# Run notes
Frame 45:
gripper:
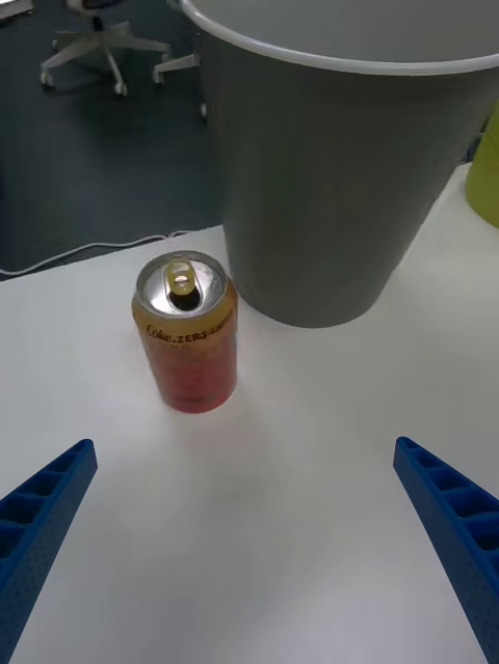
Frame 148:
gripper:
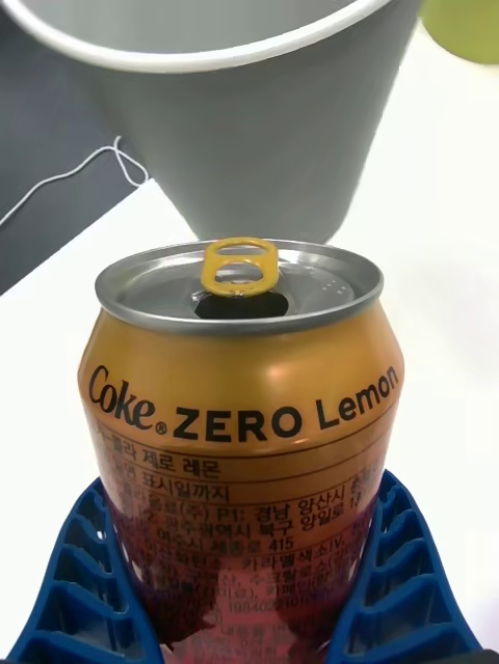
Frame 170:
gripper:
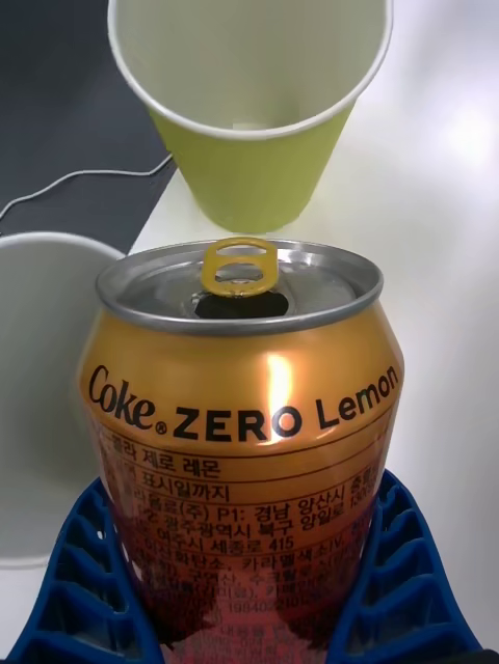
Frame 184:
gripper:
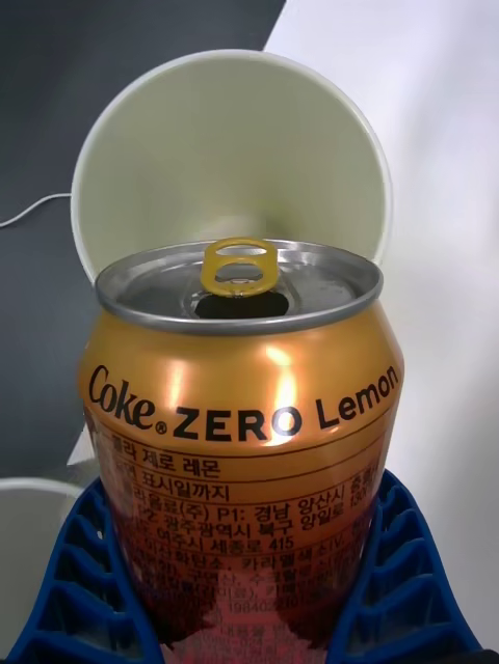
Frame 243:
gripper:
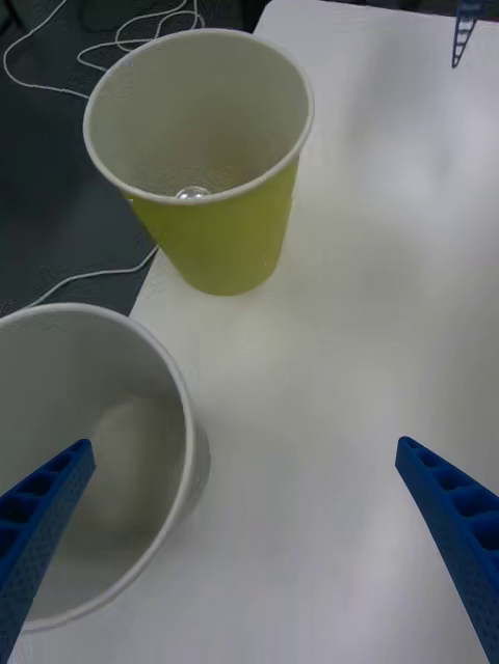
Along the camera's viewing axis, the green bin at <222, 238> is 39.1 cm out.
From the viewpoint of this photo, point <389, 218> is 58.7 cm away.
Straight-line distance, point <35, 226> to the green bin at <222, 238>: 144.7 cm.
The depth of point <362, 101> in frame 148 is 19.9 cm.
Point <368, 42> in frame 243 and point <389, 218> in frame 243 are 37.9 cm apart.
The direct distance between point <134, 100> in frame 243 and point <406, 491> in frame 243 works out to 51.4 cm.
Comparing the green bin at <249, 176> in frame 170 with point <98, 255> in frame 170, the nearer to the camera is point <98, 255> in frame 170.
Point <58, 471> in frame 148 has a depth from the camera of 34.1 cm.
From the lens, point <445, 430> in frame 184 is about 48.2 cm away.
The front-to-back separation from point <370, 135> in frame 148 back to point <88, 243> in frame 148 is 13.9 cm.
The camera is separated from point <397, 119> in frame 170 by 53.3 cm.
